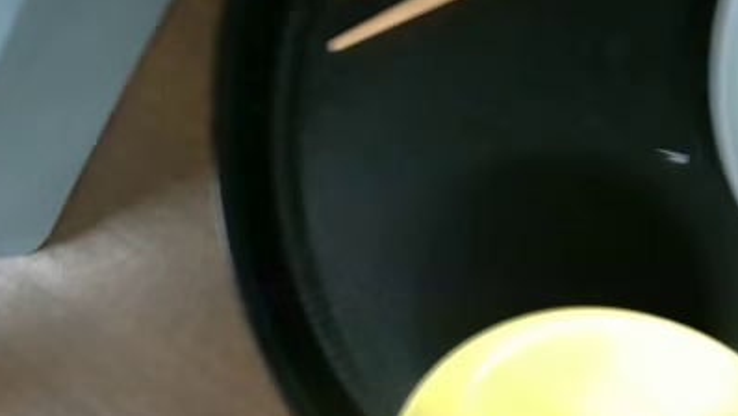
### I'd like the distance from the camera to the spot at (299, 199). Answer in centimeters. No need to be exact.
About 23 centimetres

### Quick one: depth of the spot at (241, 240)? Answer in centimeters. No need to be exact.
About 22 centimetres

### Quick one: depth of the spot at (533, 366)? Answer in centimeters. No need to be exact.
About 20 centimetres

### Using depth, how far is the spot at (241, 240) from the spot at (193, 229)? Answer in centimeters. No need to be exact.
About 4 centimetres

### Which of the spot at (533, 377) and the spot at (13, 218) is the camera farther from?
The spot at (13, 218)

### The spot at (533, 366) from the spot at (299, 199), distance? Answer in centimeters. No need to be exact.
About 10 centimetres

